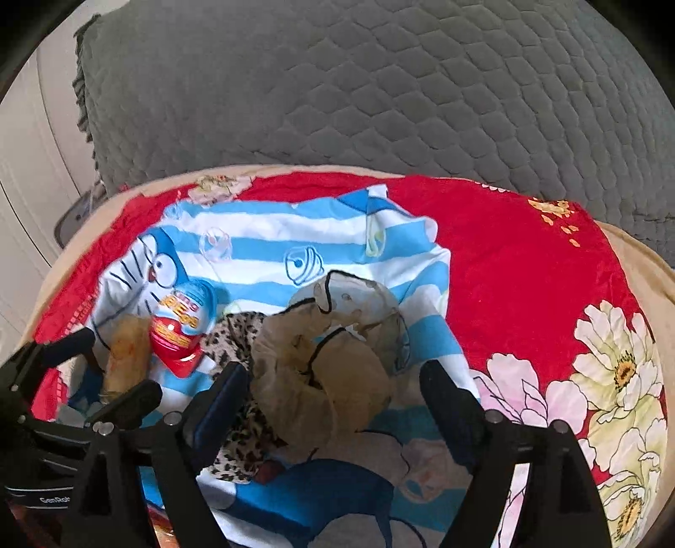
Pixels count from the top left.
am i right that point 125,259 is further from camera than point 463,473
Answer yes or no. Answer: yes
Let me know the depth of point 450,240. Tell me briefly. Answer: Around 231 millimeters.
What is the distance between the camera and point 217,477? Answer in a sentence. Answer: Point 217,477 sits about 118 millimeters away.
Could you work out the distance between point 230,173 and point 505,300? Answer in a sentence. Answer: My estimate is 418 millimeters.
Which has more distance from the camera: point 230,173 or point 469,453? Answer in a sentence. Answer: Point 230,173 is farther.
